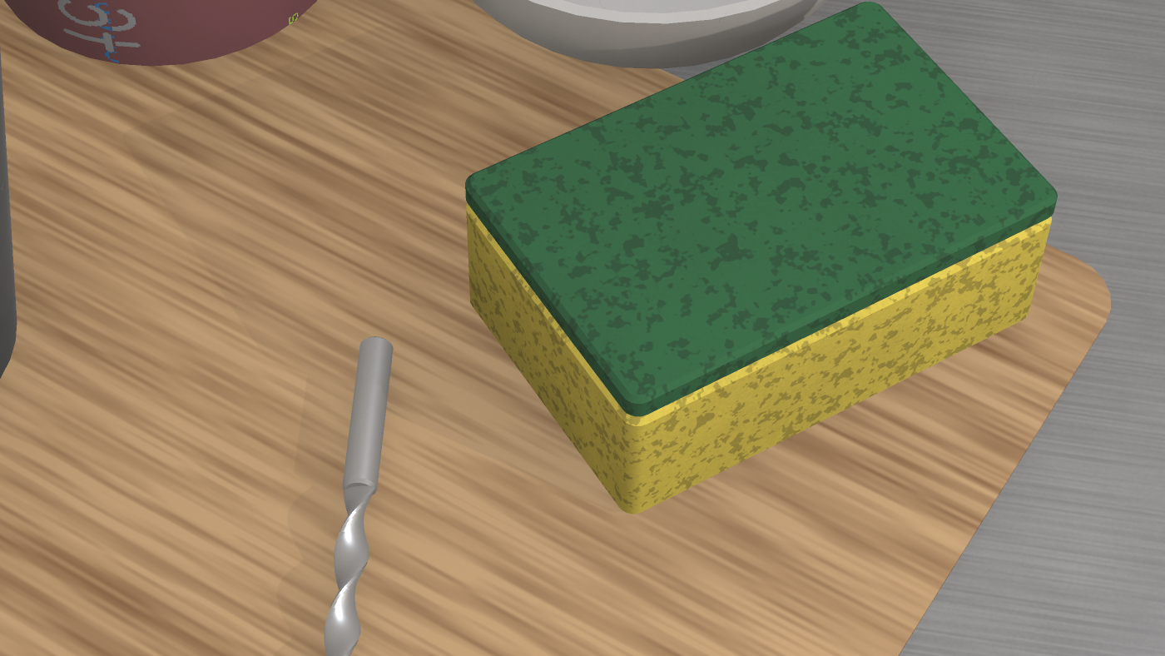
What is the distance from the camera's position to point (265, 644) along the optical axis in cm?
45.7

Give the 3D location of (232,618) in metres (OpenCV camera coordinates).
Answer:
(-0.066, 0.055, 0.460)

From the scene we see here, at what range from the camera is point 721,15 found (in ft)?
1.66

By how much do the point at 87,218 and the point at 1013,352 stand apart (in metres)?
0.20

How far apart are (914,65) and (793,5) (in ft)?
0.11

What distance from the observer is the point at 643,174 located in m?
0.48

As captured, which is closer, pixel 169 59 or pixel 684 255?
pixel 684 255

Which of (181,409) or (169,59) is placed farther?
(169,59)

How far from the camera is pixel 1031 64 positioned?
551 millimetres

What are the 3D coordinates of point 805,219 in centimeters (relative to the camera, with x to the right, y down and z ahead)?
(4.3, -2.1, 47.0)

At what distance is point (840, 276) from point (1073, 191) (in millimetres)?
90

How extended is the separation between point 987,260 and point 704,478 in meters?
0.07

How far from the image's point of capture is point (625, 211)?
471mm

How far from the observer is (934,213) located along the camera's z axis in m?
0.47

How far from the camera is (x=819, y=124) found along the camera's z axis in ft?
1.59

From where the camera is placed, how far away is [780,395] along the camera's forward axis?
0.47 metres

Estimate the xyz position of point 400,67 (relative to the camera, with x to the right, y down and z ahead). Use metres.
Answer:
(-0.041, -0.058, 0.548)

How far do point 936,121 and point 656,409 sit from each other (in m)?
0.09

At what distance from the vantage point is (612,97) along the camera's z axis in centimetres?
54.3

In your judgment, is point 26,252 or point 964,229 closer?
point 964,229

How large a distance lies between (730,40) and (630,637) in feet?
0.44
